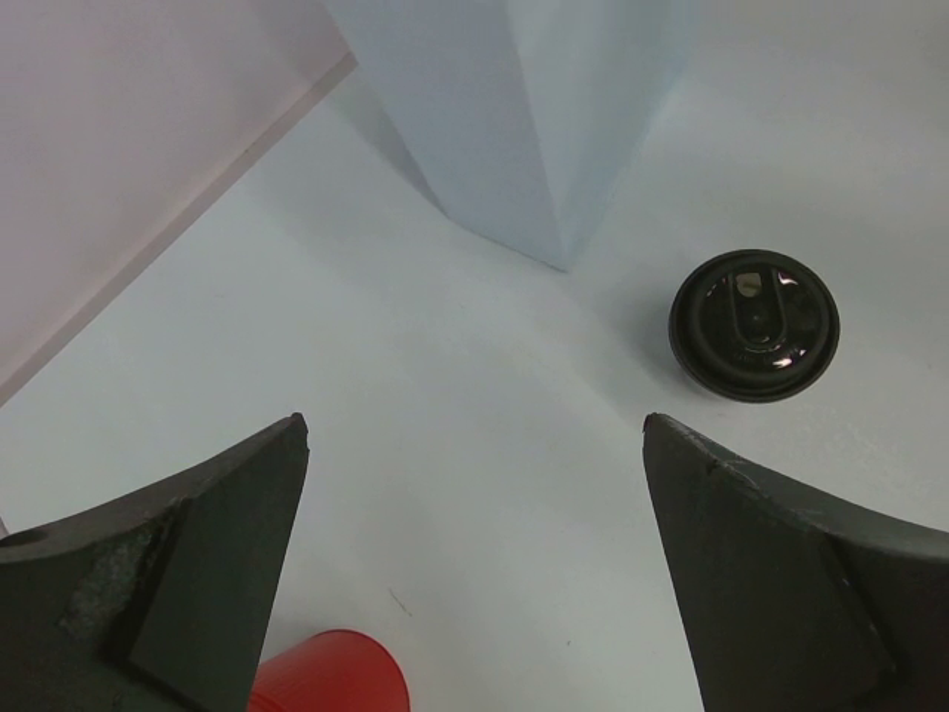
Am I closer to the cup at <755, 324> or to the bag at <519, 103>?
The bag

